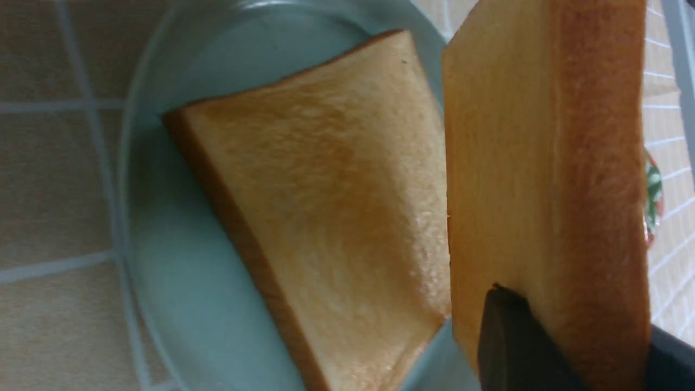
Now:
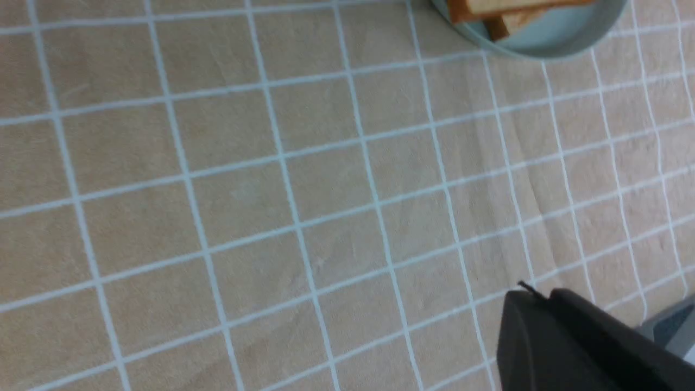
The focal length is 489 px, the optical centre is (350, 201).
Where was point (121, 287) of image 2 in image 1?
out of view
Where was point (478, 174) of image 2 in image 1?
out of view
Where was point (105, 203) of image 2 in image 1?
out of view
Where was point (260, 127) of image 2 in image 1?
out of view
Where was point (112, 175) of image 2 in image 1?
out of view
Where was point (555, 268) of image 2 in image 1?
out of view
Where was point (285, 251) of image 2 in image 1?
out of view
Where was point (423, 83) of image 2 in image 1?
out of view
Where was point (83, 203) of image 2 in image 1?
out of view
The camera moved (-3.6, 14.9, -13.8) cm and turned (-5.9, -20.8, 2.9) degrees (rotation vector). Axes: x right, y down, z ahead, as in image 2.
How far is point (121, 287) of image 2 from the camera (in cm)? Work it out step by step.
In image 1: out of view, so can't triangulate
Estimated depth ≈ 22.2 cm
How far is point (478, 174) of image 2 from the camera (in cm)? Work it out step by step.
In image 1: out of view, so can't triangulate
Estimated depth ≈ 31.7 cm
